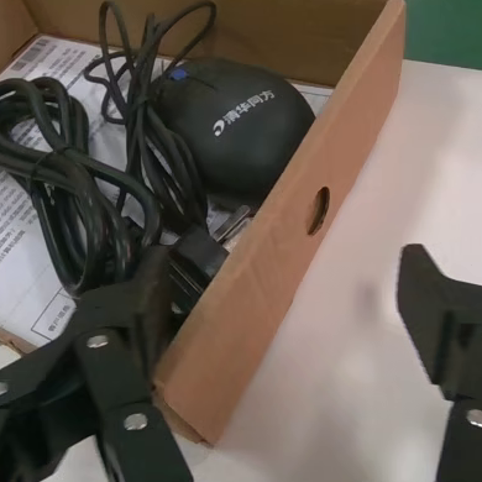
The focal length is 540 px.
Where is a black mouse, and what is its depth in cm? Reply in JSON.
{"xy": [229, 105], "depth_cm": 21.6}
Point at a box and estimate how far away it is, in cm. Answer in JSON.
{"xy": [309, 6], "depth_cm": 23.1}
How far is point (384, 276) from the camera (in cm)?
20.2
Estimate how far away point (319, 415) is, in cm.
18.0
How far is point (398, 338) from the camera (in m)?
0.188
